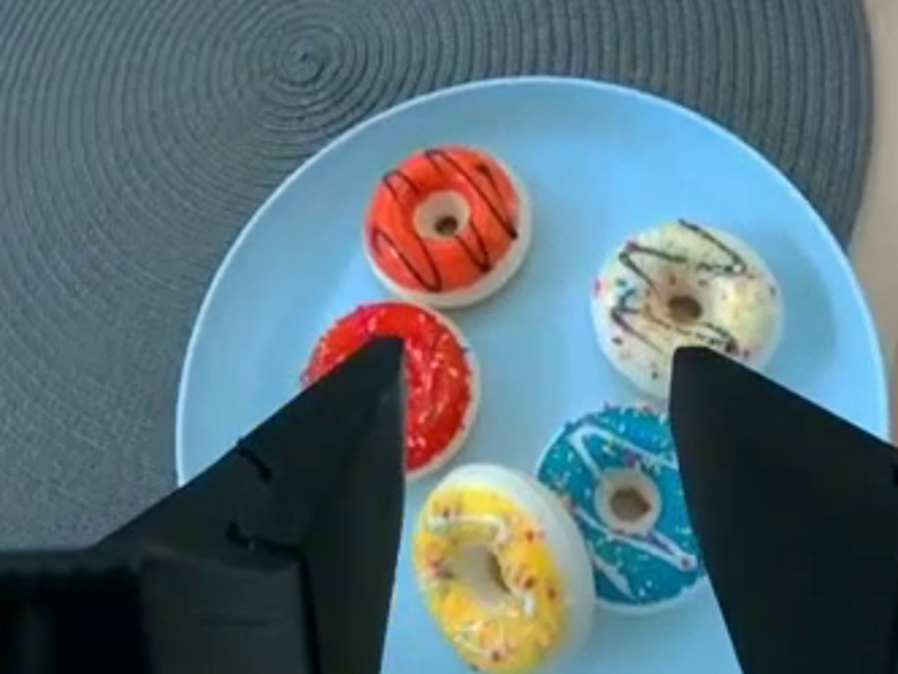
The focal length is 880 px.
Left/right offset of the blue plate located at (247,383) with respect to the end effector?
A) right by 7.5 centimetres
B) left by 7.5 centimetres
B
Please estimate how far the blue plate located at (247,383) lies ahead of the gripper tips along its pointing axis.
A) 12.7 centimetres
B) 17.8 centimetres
A
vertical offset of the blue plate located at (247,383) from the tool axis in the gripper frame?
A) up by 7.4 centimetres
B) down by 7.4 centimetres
B
